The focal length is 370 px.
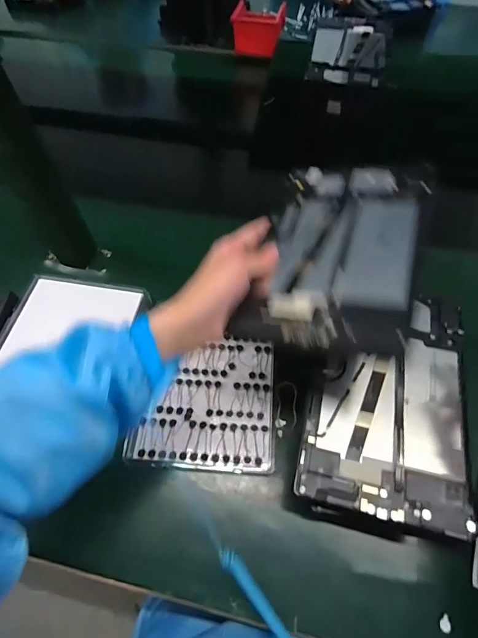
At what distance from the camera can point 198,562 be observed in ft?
1.213

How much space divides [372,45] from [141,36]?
0.865 metres

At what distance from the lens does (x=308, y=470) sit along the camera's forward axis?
1.095ft

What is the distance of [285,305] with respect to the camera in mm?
320

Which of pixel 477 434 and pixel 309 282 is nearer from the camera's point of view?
pixel 309 282

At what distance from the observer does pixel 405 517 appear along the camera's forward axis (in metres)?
0.312

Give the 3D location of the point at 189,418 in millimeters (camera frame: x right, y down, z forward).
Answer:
(-58, 117, 432)

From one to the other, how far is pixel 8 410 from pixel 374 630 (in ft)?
1.210

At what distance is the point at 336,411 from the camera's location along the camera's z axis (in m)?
0.362

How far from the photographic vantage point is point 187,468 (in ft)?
1.336

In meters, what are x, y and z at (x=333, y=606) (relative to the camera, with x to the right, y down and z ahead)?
(0.088, 0.266, 0.340)

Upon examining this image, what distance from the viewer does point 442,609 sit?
0.346 m

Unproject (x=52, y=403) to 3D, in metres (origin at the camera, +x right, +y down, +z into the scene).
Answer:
(-0.138, 0.063, 0.273)

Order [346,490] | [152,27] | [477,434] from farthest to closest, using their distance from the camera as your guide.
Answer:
[152,27] > [477,434] > [346,490]

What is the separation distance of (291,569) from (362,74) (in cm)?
75.4

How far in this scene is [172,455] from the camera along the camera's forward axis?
1.353 ft

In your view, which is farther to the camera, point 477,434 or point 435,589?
point 477,434

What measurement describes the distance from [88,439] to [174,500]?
0.145m

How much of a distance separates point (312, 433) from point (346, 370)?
0.256 feet

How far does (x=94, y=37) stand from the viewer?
3.871ft

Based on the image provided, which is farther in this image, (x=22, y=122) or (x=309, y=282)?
(x=22, y=122)

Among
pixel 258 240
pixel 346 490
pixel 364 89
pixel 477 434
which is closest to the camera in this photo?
pixel 346 490

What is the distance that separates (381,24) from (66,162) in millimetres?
697
